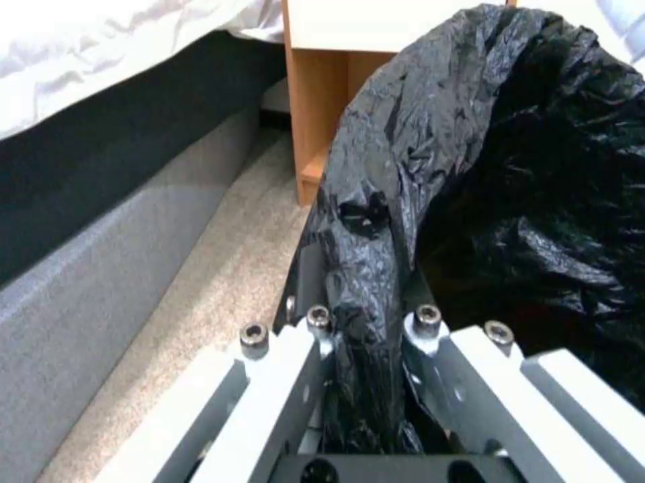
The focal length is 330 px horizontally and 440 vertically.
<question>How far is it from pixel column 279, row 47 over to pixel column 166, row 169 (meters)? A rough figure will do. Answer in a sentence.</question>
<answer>The 3D distance between pixel column 279, row 47 and pixel column 166, row 169 comes to 0.38 meters.</answer>
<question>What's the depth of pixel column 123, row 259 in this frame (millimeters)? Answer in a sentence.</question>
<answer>From where the picture was taken, pixel column 123, row 259 is about 498 millimeters away.</answer>
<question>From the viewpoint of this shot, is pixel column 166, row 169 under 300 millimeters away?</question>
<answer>no</answer>
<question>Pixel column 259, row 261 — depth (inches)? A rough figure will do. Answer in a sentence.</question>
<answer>Relative to the camera, pixel column 259, row 261 sits at a depth of 27 inches.</answer>
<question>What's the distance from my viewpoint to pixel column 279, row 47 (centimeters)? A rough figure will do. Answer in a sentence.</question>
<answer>From the lens, pixel column 279, row 47 is about 79 centimeters away.</answer>
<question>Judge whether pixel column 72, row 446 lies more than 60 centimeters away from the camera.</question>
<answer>no</answer>
